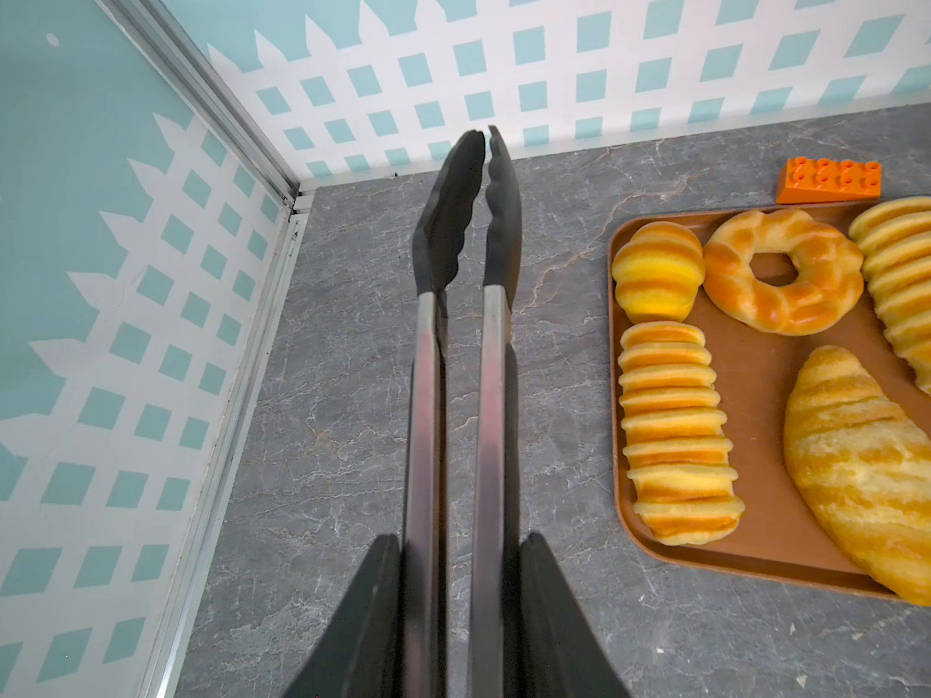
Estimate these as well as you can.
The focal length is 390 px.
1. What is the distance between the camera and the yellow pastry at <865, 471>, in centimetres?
22.7 cm
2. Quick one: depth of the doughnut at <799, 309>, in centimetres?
28.7 cm
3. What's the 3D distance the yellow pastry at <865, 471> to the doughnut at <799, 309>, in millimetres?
111 mm
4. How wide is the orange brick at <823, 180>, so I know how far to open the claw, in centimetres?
3.5 cm
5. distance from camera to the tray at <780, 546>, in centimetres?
25.8 cm
